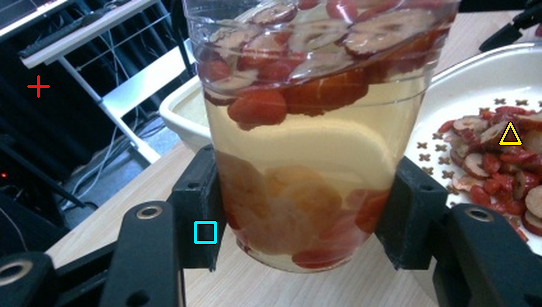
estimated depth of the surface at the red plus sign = 59.8 inches
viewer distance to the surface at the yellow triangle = 5.5 inches
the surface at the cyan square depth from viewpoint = 3.0 inches
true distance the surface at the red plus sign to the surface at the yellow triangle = 78.7 inches
